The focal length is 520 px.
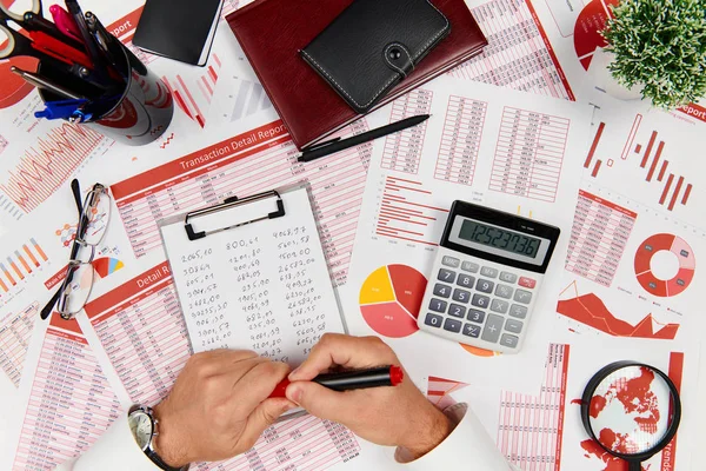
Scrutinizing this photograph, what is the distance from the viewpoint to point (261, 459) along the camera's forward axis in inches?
31.9

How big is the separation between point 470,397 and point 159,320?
499mm

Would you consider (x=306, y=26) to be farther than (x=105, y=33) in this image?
Yes

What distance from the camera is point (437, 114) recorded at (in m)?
0.82

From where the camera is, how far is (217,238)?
31.9 inches

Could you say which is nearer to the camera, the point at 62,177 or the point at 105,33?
the point at 105,33

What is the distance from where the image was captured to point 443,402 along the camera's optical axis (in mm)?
804

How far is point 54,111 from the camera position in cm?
61

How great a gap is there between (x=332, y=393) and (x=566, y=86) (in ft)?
1.94

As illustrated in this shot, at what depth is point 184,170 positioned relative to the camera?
2.68 feet

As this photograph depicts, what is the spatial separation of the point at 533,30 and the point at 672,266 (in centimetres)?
43

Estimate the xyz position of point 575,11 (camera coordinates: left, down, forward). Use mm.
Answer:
(-353, -354, 823)

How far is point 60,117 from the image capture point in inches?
24.7

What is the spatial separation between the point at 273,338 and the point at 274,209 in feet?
0.66

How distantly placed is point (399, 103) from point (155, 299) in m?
0.49

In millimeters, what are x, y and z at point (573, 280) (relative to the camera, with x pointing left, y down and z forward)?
(-345, 71, 814)

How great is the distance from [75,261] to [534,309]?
2.34ft

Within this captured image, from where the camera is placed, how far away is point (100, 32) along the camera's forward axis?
0.62 m

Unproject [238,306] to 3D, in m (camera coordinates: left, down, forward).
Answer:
(0.18, 0.11, 0.81)

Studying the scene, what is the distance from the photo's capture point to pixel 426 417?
0.74 m
